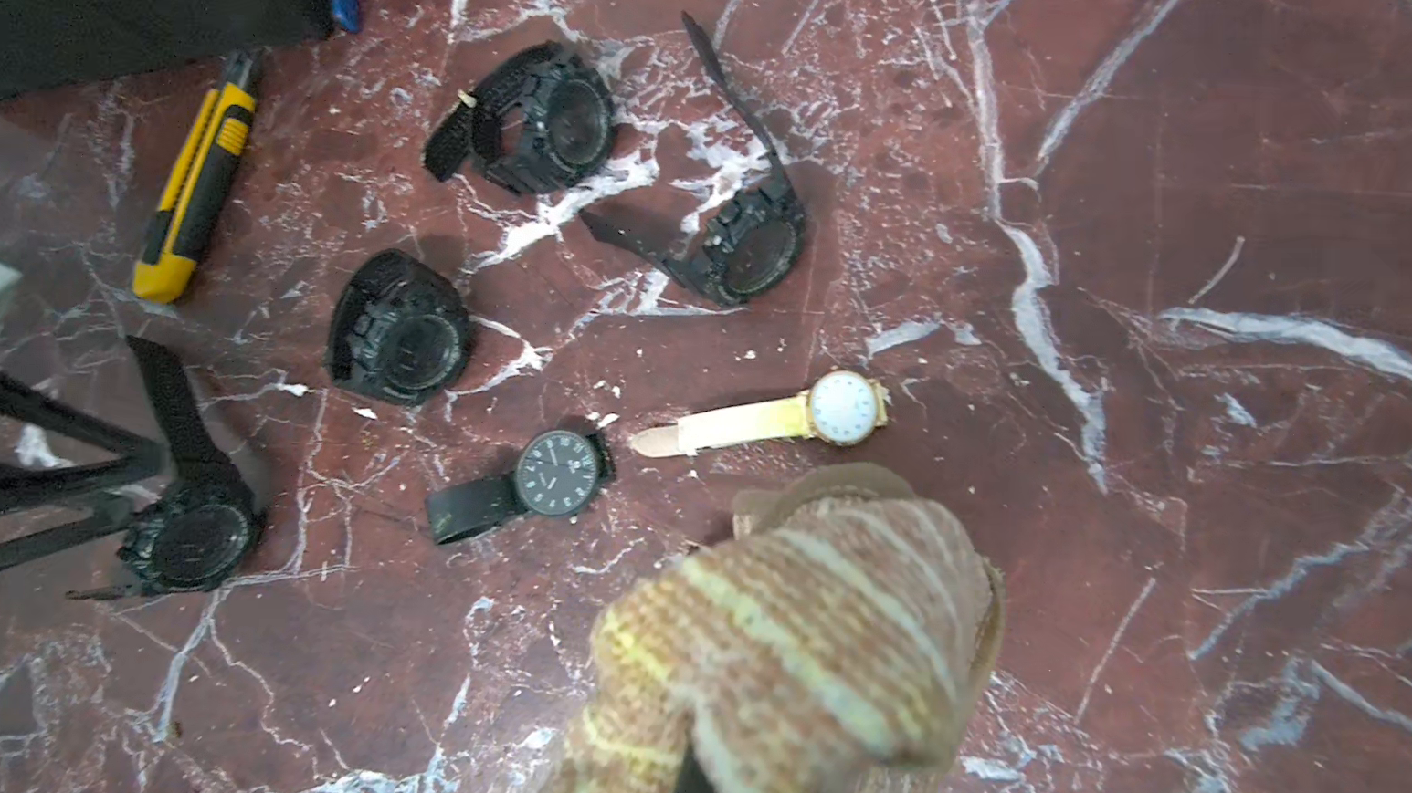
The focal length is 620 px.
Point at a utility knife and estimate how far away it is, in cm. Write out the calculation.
Location: (197, 190)
Edge pixels: (153, 302), (249, 54)
Size in pixels = sqrt((249 - 153)^2 + (302 - 54)^2) = 266 px
Actual size ≈ 15.9 cm
Depth = focal length * actual size / size in pixels = 620 * 15.9 / 266 = 37.1 cm
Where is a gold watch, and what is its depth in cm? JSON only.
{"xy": [841, 406], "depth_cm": 27.1}
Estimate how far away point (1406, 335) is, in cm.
24.0
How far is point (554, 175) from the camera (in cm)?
31.6
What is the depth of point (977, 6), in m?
0.307
